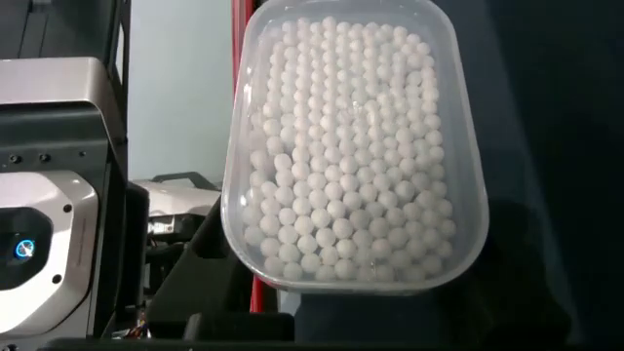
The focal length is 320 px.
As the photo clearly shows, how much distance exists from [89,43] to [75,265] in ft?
0.718

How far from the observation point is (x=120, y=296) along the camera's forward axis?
31.2 cm

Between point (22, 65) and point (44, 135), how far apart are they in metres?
0.070

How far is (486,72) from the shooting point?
18.2 cm

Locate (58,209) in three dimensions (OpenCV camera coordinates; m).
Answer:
(-0.222, 0.030, 0.278)

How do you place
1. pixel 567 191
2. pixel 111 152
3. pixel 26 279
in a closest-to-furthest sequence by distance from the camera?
pixel 567 191 < pixel 26 279 < pixel 111 152

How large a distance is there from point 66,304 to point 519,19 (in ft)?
1.286

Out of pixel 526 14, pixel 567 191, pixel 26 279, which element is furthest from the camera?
pixel 26 279

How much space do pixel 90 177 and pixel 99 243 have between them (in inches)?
2.55

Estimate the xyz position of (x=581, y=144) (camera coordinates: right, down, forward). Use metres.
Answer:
(0.137, -0.015, 0.160)

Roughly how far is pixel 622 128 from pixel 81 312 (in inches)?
15.60

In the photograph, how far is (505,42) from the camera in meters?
0.185

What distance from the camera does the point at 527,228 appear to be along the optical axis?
15.4cm

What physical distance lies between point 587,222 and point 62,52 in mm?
440

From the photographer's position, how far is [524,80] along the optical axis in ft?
0.578

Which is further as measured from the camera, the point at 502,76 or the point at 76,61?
the point at 76,61

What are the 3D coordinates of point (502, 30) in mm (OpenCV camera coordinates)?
(114, -86, 187)

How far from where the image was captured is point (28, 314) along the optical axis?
251 mm

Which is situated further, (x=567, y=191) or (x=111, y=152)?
(x=111, y=152)

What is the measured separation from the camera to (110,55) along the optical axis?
1.058 feet

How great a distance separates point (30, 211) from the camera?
0.278 m

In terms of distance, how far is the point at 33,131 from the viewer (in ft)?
1.009

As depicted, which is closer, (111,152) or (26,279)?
(26,279)
